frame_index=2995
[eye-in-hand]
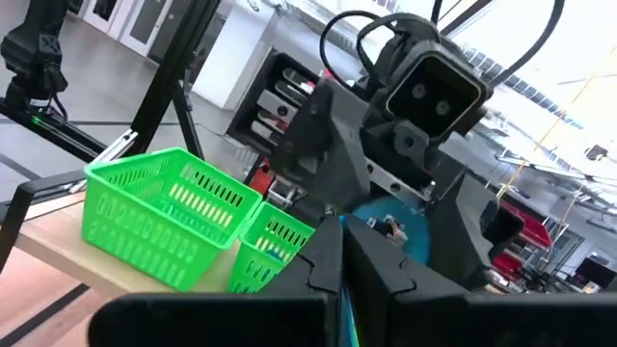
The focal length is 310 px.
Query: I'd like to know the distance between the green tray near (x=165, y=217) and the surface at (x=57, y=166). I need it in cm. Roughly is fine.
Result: 233
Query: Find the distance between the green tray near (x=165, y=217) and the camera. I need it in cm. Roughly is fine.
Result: 21
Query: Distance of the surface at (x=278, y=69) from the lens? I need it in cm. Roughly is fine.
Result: 18
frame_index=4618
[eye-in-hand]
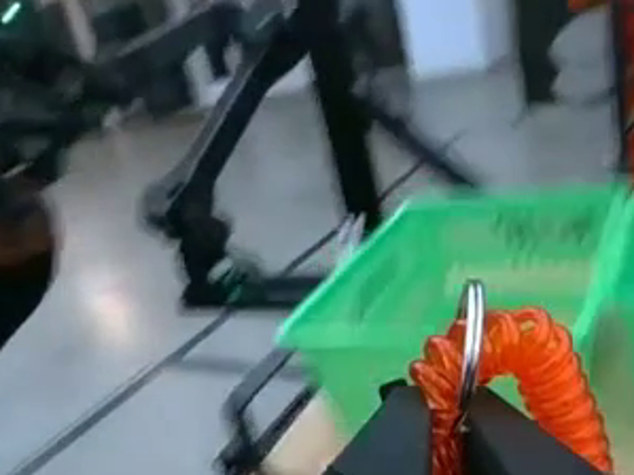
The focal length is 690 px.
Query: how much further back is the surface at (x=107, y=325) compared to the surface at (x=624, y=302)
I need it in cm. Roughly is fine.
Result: 285
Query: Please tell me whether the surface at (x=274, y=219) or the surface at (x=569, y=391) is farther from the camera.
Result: surface at (x=274, y=219)
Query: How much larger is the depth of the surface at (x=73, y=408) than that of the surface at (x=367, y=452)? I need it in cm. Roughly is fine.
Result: 235
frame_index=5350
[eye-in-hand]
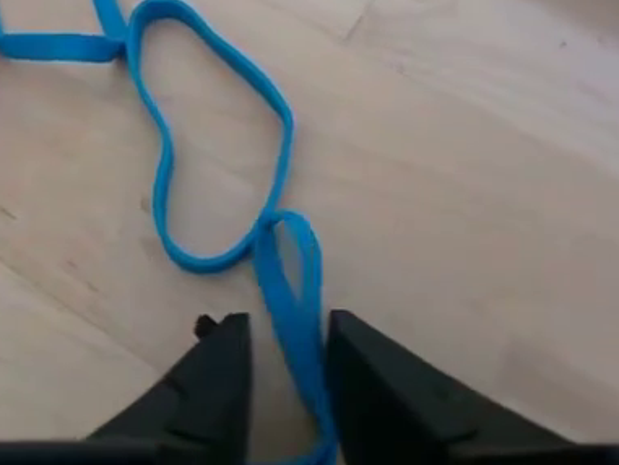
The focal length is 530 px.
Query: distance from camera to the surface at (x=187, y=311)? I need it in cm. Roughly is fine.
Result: 9
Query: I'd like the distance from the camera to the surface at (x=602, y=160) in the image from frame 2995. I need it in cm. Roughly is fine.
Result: 399
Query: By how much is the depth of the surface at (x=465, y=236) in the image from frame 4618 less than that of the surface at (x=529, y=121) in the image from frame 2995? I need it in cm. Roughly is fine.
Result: 368
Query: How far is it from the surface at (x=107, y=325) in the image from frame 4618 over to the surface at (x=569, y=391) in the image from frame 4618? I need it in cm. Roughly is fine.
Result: 313
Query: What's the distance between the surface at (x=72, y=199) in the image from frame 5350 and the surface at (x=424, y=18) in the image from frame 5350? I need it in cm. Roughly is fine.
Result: 8
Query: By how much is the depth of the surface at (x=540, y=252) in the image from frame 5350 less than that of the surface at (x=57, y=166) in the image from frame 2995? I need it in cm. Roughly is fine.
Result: 187
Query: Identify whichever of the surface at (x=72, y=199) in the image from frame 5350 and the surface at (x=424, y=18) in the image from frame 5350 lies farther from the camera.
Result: surface at (x=424, y=18) in the image from frame 5350
